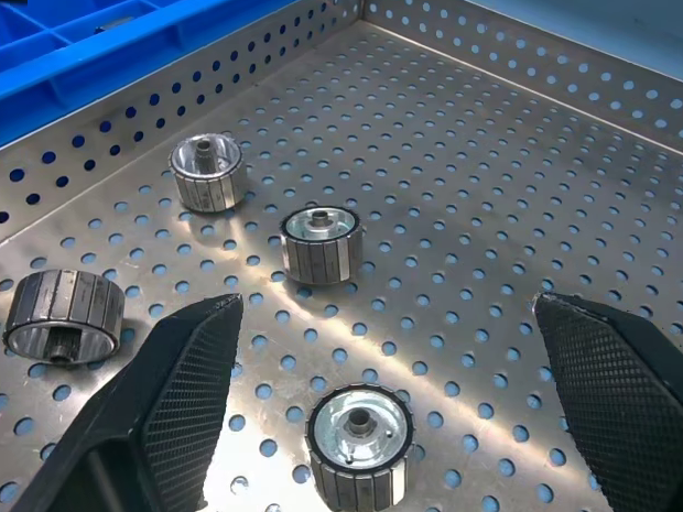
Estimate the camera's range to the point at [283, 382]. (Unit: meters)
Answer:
approximately 0.182m
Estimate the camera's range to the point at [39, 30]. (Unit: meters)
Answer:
approximately 0.249m
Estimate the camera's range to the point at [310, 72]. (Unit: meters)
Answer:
approximately 0.334m
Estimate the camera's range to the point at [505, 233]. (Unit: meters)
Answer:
approximately 0.252m
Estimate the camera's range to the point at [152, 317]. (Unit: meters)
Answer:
approximately 0.195m
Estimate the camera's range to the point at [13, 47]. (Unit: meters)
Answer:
approximately 0.239m
